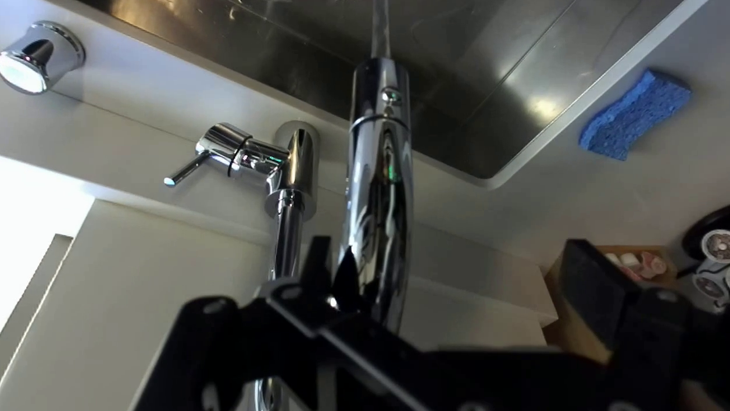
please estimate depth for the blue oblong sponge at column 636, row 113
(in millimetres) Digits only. 480
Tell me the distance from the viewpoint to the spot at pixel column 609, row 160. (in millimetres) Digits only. 556
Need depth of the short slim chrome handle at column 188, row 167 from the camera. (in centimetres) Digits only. 39.4
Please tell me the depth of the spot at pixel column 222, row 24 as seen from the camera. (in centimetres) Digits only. 52.1
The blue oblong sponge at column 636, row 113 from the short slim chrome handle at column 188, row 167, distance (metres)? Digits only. 0.482
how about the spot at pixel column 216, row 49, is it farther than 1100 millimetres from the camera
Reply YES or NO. NO
